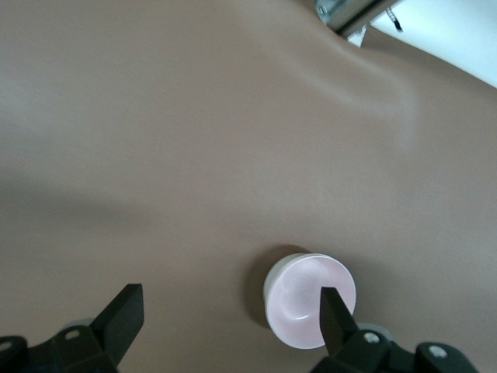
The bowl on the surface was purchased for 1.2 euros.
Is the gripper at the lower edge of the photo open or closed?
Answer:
The gripper is open.
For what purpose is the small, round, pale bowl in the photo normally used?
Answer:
It is normally used to hold food or liquid.
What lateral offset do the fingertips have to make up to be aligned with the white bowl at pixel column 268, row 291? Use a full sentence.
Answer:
To line the gripper up with the white bowl at pixel column 268, row 291, it needs to move 3.1 centimeters to the right.
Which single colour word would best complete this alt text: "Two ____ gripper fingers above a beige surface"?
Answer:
Black
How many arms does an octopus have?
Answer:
An octopus has eight arms.
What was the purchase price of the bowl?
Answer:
1.2 euros
